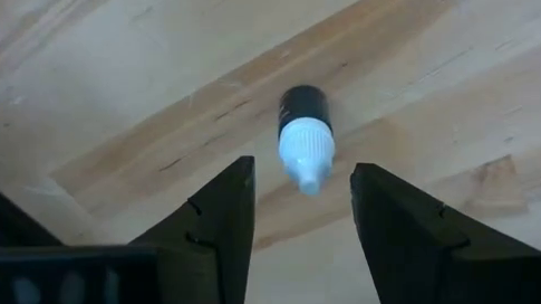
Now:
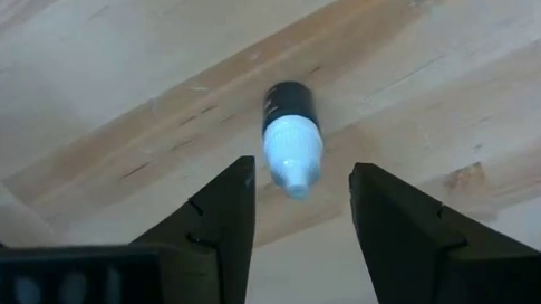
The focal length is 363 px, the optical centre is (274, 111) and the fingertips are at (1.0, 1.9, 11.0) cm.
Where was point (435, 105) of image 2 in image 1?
[464, 98]
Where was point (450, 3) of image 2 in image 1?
out of view
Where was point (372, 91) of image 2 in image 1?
[400, 85]
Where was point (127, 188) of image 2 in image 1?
[164, 180]
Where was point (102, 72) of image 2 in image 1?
[142, 70]
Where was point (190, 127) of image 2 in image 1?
[223, 122]
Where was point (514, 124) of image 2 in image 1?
out of view
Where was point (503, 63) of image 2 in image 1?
[533, 54]
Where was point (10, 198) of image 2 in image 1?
[58, 189]
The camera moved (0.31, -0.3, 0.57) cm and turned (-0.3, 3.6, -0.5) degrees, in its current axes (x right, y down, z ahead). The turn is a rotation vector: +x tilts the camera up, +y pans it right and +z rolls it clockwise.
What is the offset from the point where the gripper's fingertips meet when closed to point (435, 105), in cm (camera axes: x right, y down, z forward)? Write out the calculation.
Match in image 1: (464, 98)
Lens distortion: small
With the camera's turn undone = (464, 98) rotated by (0.3, -3.6, 0.5) degrees = (436, 98)
Parallax in y = 98 - 105 = -7 px, too small to triangulate
Depth ≈ 13.7 cm
Right of the camera = (x - centre x) × depth / focal length = (435 - 274) × 13.7 / 363 = 6.1 cm
Down from the camera = (y - centre y) × depth / focal length = (105 - 111) × 13.7 / 363 = -0.2 cm
From the fingertips = (right, down, depth) - fingertips = (6.1, -0.2, 13.7) - (1.0, 1.9, 11.0) = (5.1, -2.1, 2.7) cm
Is that point where the fingertips would close? no
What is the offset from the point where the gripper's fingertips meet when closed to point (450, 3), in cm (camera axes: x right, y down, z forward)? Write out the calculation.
Match in image 1: out of view, so can't triangulate
Depth ≈ 11.8 cm
Right of the camera = (x - centre x) × depth / focal length = (450 - 274) × 11.8 / 363 = 5.7 cm
Down from the camera = (y - centre y) × depth / focal length = (3 - 111) × 11.8 / 363 = -3.5 cm
From the fingertips = (right, down, depth) - fingertips = (5.7, -3.5, 11.8) - (1.0, 1.9, 11.0) = (4.7, -5.4, 0.8) cm
Is that point where the fingertips would close? no
